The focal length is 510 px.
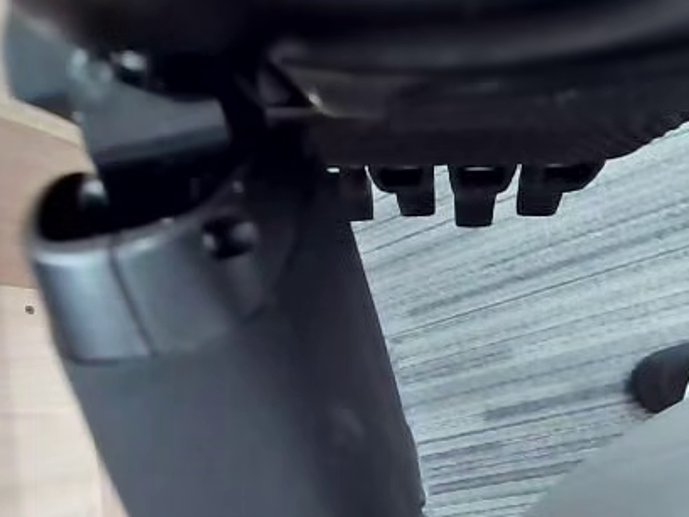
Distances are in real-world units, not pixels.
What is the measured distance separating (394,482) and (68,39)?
6.4 cm

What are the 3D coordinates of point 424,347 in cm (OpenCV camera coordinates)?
(10.1, 11.1, 62.9)

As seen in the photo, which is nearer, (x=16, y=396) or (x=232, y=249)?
(x=232, y=249)

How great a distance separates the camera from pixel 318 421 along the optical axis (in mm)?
59

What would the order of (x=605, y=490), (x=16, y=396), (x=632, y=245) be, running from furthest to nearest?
1. (x=16, y=396)
2. (x=632, y=245)
3. (x=605, y=490)

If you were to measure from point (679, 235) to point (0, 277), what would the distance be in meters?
0.819

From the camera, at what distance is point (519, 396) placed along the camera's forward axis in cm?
56.6

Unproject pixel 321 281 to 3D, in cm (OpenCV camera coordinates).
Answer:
(-0.3, 0.3, 6.1)

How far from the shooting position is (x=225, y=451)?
0.189 feet

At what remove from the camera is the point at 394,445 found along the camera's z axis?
0.069m

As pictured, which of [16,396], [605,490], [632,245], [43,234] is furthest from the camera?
[16,396]

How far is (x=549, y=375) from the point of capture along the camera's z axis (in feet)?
1.812

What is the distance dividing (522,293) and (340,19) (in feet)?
1.872

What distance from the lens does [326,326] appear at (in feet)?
0.199

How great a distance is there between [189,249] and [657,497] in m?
0.103

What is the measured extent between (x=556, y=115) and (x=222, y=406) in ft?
0.175

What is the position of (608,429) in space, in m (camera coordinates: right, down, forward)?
(0.285, 0.185, 0.516)

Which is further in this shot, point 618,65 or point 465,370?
point 465,370

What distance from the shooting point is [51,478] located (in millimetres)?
714

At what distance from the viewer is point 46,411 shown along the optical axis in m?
0.736

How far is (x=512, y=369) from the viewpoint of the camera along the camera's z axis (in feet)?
1.879

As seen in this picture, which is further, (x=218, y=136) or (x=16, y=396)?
(x=16, y=396)

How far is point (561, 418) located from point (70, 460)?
657 millimetres
